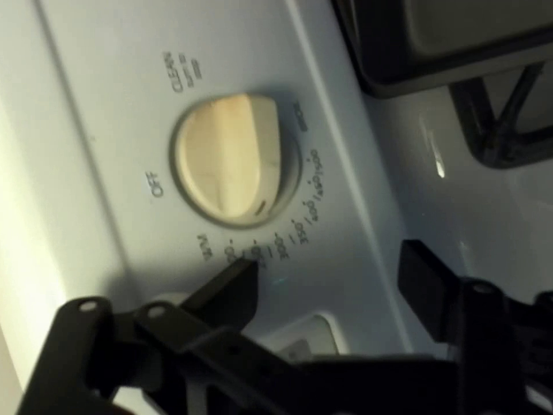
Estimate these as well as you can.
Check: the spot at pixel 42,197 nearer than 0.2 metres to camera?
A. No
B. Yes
B.

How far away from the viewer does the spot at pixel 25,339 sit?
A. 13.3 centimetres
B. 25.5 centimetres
A.

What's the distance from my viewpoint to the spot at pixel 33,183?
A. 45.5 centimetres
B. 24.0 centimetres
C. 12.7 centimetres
C.

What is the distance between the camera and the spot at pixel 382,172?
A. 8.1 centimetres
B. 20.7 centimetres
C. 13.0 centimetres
B.

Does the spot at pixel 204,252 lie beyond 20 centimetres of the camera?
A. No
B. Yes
A.

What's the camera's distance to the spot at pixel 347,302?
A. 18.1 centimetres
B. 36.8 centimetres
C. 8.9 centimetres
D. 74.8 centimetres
A.

